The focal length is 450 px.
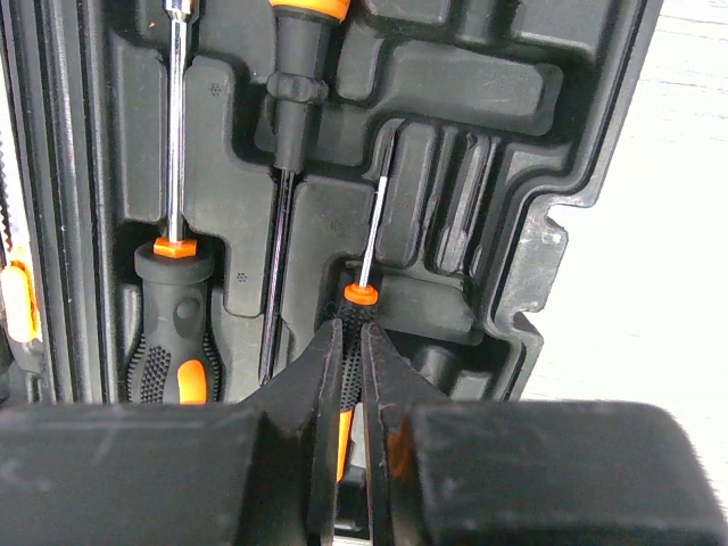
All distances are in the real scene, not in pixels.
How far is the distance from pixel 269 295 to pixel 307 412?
7.8 centimetres

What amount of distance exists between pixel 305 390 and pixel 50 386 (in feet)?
0.42

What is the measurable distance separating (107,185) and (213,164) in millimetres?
34

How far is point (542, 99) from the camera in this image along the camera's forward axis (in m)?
0.13

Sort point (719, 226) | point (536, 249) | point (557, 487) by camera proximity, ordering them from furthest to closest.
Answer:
1. point (719, 226)
2. point (536, 249)
3. point (557, 487)

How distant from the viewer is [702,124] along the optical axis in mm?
139

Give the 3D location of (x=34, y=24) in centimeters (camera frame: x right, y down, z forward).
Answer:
(-8.3, -6.5, 11.3)

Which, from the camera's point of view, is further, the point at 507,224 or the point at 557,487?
the point at 507,224

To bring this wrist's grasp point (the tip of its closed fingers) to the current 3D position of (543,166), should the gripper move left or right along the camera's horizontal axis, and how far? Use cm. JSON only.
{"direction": "right", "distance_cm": 5.4}

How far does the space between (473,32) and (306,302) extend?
0.09m

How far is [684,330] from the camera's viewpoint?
0.546 ft

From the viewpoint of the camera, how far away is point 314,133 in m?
0.13

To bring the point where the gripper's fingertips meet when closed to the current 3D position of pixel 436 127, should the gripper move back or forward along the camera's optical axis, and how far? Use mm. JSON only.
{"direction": "back", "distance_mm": 25}

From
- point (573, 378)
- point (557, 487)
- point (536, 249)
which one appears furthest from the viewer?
point (573, 378)

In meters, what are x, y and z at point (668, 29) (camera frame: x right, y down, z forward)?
(0.091, -0.073, 0.129)

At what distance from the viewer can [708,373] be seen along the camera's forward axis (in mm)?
173

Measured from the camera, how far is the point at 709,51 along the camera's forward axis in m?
0.13

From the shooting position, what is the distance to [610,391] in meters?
0.18

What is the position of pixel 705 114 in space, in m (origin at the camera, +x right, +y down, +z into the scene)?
(0.108, -0.051, 0.137)

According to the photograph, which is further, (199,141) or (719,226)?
(719,226)

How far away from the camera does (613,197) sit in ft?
0.49

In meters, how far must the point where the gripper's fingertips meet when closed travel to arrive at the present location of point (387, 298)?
0.02

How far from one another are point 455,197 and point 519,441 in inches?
4.15

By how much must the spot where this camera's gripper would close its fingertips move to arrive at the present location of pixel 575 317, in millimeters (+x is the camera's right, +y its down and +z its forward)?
(84, -3, 19)

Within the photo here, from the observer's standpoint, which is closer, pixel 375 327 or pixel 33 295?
pixel 375 327

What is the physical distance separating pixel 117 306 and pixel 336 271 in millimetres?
76

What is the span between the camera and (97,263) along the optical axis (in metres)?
0.14
